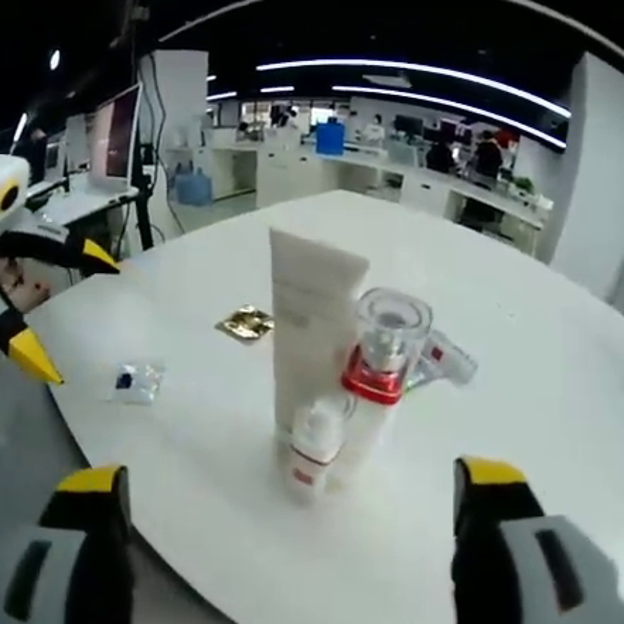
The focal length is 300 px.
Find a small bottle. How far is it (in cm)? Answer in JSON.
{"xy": [317, 433], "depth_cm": 15.5}
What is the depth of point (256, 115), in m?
4.233
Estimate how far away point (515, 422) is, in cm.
27.1
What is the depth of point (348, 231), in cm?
70.1
